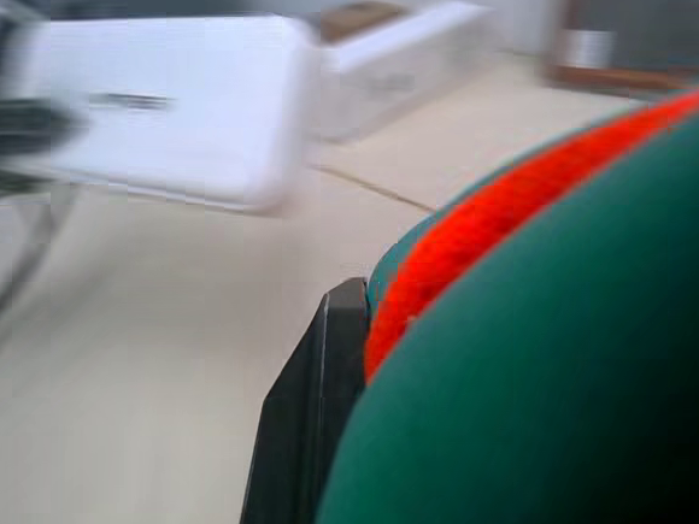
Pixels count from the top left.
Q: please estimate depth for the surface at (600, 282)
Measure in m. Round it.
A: The surface at (600, 282) sits about 0.06 metres away.
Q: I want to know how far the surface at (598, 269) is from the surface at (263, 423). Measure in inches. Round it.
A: It comes to 2 inches.
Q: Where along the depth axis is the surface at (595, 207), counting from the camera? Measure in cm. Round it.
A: 6 centimetres from the camera.
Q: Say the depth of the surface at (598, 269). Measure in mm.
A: Close to 61 millimetres.
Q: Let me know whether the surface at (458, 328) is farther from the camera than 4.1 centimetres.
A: yes
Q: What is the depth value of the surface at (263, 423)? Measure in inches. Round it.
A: Somewhere near 3 inches.
